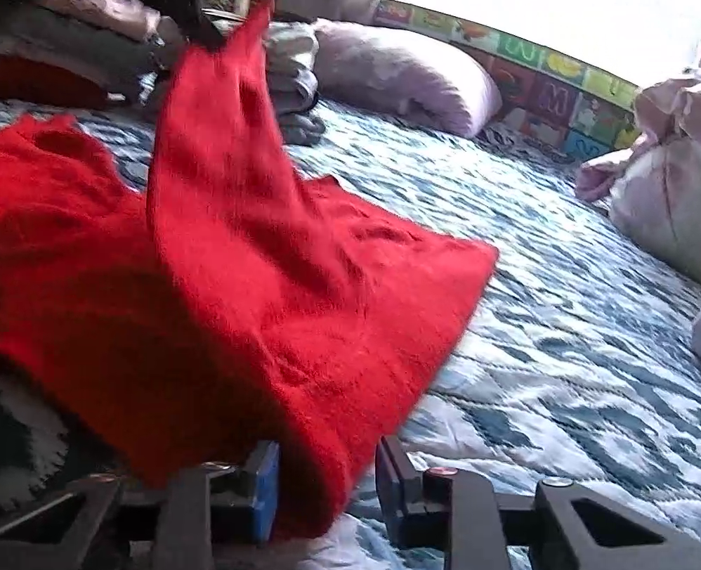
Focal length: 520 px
Which has more distance from the camera: the blue patterned quilt at pixel [581, 341] or the spot at [204, 523]?
Answer: The blue patterned quilt at pixel [581, 341].
Which has more distance from the camera: the spot at [613, 311] or the spot at [581, 88]?
Answer: The spot at [581, 88].
Which has more distance from the camera: the spot at [361, 111] or the spot at [697, 307]?
Answer: The spot at [361, 111].
Which has more distance from the camera: the spot at [148, 69] or the spot at [662, 497]?
Answer: The spot at [148, 69].
